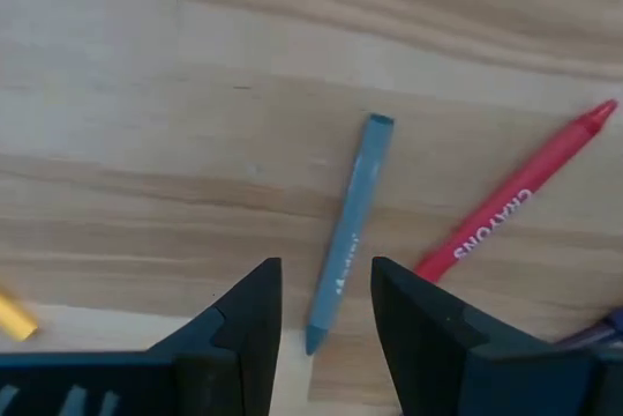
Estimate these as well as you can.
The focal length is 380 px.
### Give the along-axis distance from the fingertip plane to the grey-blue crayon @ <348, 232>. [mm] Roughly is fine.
24

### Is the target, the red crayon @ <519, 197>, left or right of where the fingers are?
right

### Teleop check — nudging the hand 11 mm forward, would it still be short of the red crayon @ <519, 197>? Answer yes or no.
yes

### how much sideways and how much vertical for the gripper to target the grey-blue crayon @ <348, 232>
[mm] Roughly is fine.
right 8 and up 2

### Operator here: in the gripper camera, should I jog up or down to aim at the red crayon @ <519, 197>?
up

